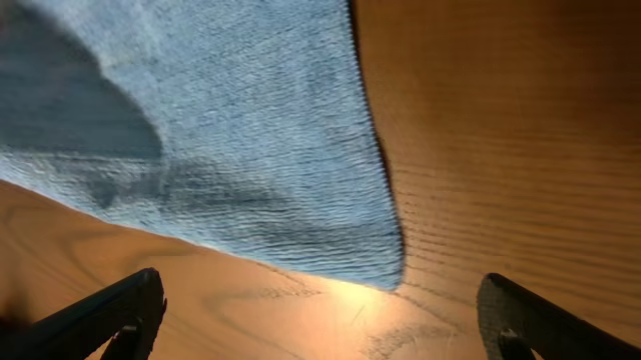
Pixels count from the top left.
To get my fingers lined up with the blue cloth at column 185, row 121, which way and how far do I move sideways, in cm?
left: 9.3 centimeters
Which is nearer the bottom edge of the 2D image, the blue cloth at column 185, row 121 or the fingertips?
the fingertips
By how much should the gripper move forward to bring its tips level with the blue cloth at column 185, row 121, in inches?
5.9 inches
